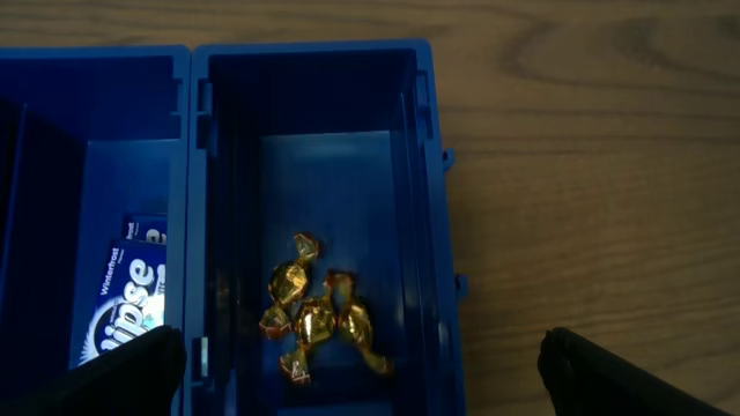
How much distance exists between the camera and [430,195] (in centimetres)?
14.6

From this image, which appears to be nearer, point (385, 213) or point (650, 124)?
point (385, 213)

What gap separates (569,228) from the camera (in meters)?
0.234

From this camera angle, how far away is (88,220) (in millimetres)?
210

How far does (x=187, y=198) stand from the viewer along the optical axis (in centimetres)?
14.0

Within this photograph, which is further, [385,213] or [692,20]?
[692,20]

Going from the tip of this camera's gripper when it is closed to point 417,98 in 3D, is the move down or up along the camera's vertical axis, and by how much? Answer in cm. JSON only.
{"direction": "up", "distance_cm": 7.7}

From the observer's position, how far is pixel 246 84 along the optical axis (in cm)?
17.4

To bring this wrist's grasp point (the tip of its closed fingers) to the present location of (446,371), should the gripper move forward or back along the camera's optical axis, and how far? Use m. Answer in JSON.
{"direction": "forward", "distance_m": 0.037}

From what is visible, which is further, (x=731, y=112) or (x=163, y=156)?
(x=731, y=112)

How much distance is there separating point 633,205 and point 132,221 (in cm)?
29.4

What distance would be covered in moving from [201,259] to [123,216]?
92mm

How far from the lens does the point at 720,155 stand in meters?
0.252

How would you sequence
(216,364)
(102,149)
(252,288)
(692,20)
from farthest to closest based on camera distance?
(692,20), (102,149), (252,288), (216,364)

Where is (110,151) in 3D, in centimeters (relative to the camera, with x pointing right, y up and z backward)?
(-15.0, 3.5, -21.9)

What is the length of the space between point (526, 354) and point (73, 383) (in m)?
0.214

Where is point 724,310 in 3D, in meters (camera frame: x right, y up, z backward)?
(0.217, -0.060, -0.229)

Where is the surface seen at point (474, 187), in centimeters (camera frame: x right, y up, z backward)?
(6.6, 1.5, -23.5)

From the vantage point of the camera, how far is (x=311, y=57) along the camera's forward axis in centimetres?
15.8

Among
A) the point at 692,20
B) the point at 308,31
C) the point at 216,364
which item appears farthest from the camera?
the point at 692,20

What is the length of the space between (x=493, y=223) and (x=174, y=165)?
176 mm

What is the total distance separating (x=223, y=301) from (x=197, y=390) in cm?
3.5

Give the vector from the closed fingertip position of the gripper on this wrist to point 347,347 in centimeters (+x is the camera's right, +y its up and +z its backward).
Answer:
(-1.1, -4.3, -10.6)

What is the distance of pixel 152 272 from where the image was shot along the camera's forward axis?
169mm

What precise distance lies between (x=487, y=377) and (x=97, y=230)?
232 millimetres

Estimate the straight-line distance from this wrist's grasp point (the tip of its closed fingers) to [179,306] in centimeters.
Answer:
7.3

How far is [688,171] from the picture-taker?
0.812ft
